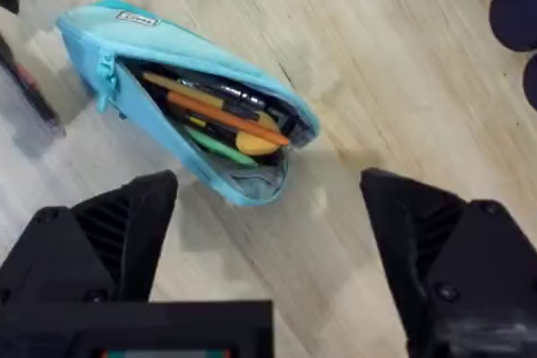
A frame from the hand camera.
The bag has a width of 3.4 in.
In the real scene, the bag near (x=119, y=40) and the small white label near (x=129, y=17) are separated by 2.2 in, point to point.
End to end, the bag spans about 8.8 in.
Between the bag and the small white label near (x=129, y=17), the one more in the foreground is the bag.
